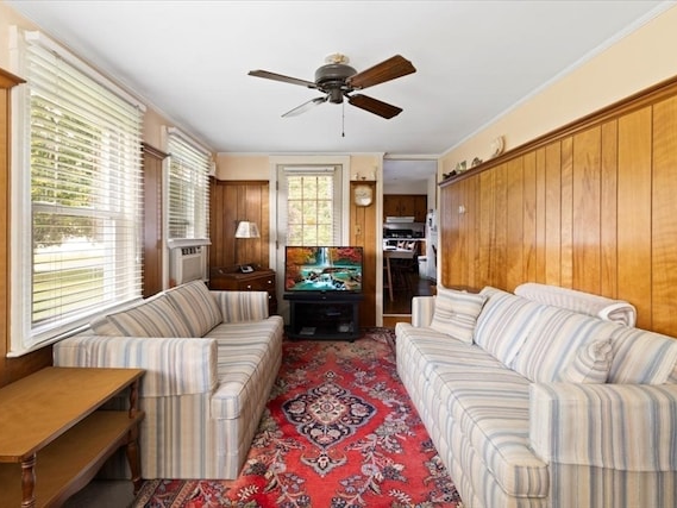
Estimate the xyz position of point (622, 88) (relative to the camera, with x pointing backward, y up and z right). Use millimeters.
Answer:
(-2016, 926, 1589)

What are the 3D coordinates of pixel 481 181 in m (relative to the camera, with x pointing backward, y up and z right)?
(-3.71, 0.76, 1.49)

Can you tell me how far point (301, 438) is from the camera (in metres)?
2.25

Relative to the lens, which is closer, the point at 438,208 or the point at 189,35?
the point at 189,35

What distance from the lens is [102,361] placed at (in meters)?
1.82

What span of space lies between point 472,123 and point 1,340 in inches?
158

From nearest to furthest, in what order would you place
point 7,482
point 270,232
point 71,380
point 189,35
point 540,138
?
point 7,482 < point 71,380 < point 189,35 < point 540,138 < point 270,232

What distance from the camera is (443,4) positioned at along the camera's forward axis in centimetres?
175

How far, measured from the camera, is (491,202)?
3492 millimetres

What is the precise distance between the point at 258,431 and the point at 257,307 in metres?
1.30

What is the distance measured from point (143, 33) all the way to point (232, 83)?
72 centimetres

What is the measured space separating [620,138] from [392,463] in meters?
2.25

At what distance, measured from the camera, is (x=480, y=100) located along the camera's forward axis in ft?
9.91

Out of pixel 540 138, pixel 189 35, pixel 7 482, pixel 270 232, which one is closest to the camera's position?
pixel 7 482

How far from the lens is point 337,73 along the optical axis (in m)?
2.15

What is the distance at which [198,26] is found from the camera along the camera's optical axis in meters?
1.90

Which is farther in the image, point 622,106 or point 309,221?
point 309,221

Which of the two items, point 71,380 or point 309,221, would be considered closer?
point 71,380

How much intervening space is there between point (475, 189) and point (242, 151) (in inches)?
120

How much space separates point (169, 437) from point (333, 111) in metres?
2.78

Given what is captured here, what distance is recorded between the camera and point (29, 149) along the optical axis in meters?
1.73

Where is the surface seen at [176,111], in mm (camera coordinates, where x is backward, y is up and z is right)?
(-3167, 1317, -1496)

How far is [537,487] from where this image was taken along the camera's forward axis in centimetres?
133
